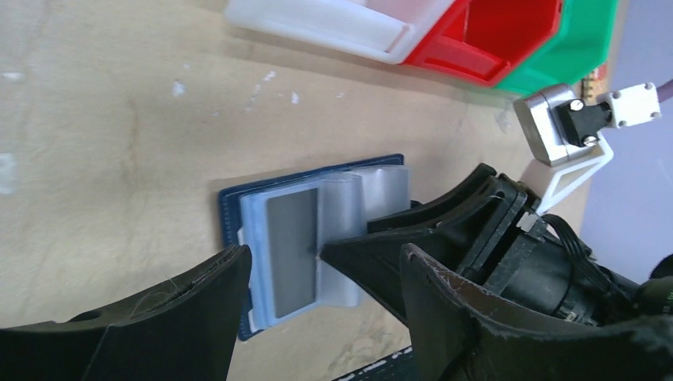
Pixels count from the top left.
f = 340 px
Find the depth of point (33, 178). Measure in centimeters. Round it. 15 cm
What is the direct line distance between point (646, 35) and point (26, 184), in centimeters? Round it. 81 cm
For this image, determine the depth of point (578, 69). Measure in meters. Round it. 0.34 m
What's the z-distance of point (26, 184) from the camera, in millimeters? 149 mm
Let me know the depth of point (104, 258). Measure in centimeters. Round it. 17 cm
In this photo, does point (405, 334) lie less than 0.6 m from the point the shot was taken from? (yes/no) Yes
